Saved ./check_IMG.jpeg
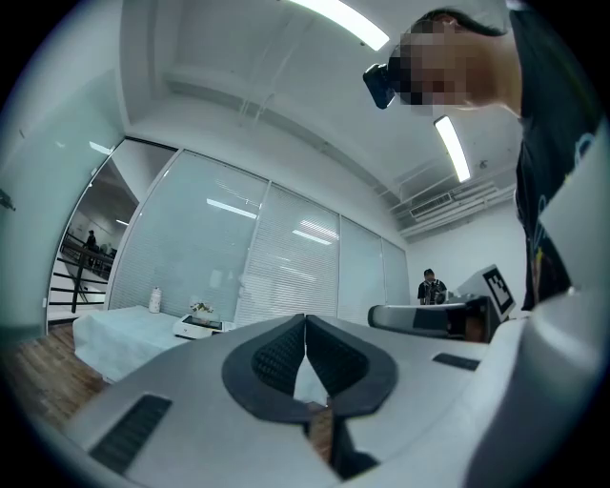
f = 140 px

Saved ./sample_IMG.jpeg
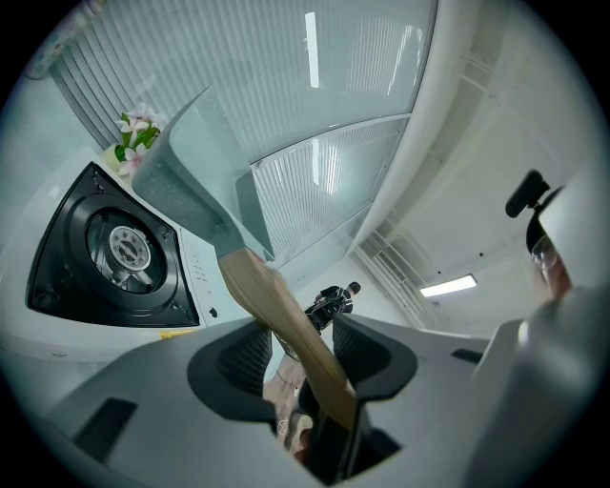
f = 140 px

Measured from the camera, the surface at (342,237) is 2.14 meters away.
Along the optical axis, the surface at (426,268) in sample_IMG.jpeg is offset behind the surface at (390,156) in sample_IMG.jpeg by 1.59 meters.
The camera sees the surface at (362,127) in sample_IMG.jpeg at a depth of 0.64 meters.
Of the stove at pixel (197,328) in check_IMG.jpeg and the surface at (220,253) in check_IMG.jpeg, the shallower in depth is the stove at pixel (197,328) in check_IMG.jpeg.
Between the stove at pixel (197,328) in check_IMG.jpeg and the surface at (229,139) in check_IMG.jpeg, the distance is 2.04 meters.
